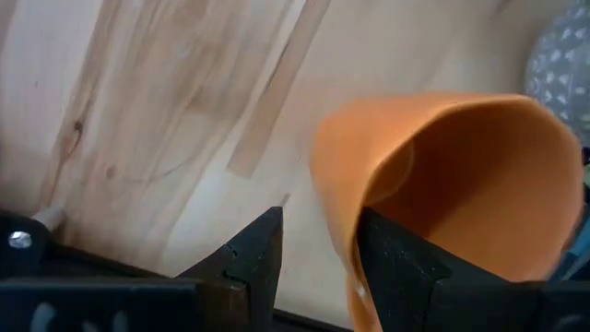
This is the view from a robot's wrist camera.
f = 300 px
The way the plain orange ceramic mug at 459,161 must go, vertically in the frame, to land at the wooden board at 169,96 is up.
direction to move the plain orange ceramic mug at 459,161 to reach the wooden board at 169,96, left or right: left
